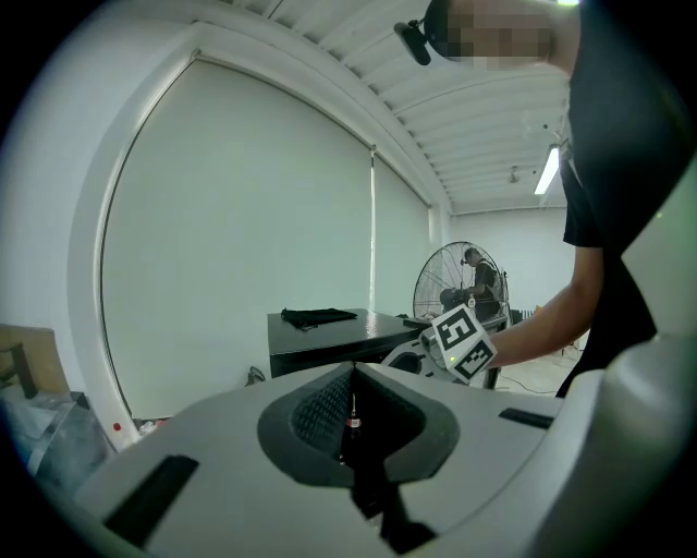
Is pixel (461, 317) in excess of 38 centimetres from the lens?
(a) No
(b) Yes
(a)
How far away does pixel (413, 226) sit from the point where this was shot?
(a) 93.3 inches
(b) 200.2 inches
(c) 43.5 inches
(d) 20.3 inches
(a)
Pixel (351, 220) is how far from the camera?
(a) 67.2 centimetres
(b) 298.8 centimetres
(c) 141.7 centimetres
(c)
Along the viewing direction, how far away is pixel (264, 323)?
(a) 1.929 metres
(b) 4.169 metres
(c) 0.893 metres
(c)
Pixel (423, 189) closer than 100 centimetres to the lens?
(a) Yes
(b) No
(b)
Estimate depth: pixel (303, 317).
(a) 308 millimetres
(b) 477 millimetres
(b)
